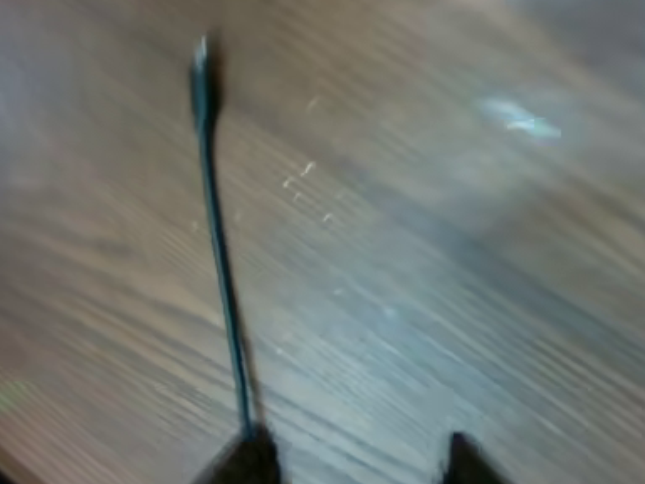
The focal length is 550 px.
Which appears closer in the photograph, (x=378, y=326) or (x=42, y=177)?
(x=378, y=326)

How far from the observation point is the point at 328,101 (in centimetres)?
19.7

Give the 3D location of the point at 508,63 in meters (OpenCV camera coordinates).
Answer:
(0.058, -0.056, 0.167)

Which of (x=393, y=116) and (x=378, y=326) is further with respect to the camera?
(x=378, y=326)

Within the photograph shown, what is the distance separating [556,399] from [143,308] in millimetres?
186

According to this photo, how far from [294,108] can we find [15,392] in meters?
0.247

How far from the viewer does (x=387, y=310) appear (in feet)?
0.681

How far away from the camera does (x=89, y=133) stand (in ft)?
0.819

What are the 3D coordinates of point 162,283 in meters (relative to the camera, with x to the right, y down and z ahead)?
(-0.072, 0.019, 0.254)

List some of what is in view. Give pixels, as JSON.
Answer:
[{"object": "thin black charger cable", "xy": [222, 261]}]

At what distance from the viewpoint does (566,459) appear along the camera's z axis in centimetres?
19.2

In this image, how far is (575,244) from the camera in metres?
0.172

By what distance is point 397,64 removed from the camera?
182 mm

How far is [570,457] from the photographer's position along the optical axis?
0.626 feet

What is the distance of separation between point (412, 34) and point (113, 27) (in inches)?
4.96

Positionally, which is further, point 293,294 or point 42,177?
point 42,177

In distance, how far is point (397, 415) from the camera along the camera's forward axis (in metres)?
0.218
